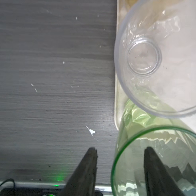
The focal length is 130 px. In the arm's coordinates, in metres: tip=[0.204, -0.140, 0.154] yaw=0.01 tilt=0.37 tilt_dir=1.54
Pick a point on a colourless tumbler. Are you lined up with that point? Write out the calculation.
Colourless tumbler: pixel (175, 51)
Where the gripper would land: (116, 102)
Gap right in the picture ~ 0.098 m
Gap up in the picture ~ 0.083 m
Picture right, in the arm's axes = (cos(yaw), sin(yaw)) = (cos(0.01), sin(0.01)) = (1.000, 0.010)
Picture up, in the arm's axes = (-sin(yaw), cos(yaw)) = (-0.010, 1.000)
Move = gap right * picture right + gap up * picture up = 0.098 * (1.000, 0.010) + 0.083 * (-0.010, 1.000) = (0.097, 0.084) m
Target = tip + move = (0.204, -0.140) + (0.097, 0.084) = (0.301, -0.056) m
Length of the move = sqrt(0.097**2 + 0.084**2) = 0.128 m
Lined up (within 0.02 m)? 0.128 >= 0.02, so no
